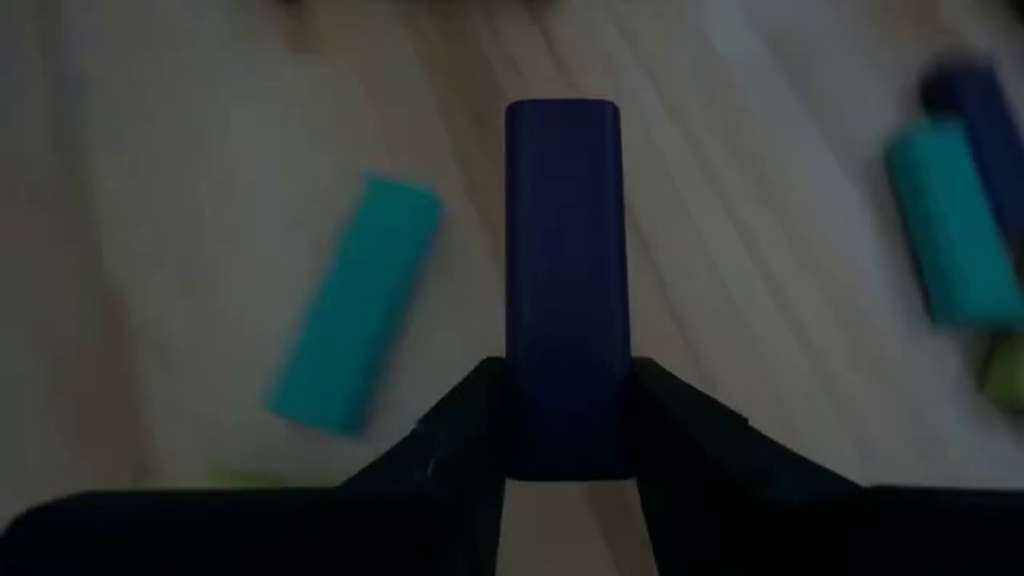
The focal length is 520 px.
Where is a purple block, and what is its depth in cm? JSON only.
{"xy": [564, 272], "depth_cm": 9.8}
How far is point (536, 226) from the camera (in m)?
0.100
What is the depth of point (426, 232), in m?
0.157
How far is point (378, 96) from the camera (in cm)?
18.4
